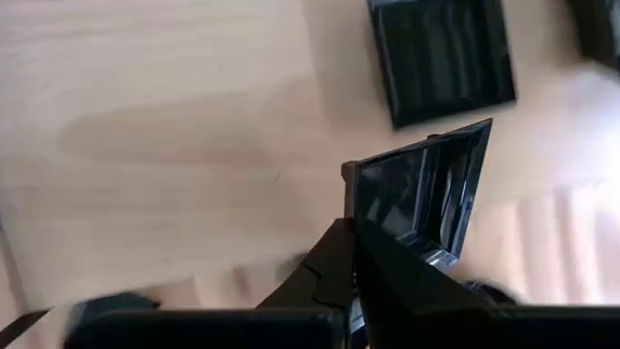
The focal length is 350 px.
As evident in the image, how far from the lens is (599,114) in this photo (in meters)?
0.184

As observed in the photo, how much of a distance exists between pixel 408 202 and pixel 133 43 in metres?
0.135

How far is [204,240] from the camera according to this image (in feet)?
0.545

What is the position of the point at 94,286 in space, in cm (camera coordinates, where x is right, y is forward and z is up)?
(-9.9, 16.3, -5.2)

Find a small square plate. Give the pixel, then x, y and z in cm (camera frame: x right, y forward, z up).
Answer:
[420, 197], at (3.7, 11.6, -0.8)

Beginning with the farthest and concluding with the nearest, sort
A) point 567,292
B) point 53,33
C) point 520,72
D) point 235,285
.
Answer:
point 567,292
point 235,285
point 520,72
point 53,33

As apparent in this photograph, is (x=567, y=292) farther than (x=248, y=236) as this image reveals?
Yes

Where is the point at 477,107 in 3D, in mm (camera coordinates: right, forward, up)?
(85, 175, 34)

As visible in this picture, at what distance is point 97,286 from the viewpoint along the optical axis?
163mm

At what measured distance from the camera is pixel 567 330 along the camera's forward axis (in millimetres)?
33

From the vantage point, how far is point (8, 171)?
6.11 inches

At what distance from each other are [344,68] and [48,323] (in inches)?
12.13

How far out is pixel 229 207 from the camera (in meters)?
0.166

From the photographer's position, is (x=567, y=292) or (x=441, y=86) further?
(x=567, y=292)

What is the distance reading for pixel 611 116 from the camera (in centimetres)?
18.5

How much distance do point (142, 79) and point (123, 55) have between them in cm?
1.3

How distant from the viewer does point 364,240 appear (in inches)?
3.38
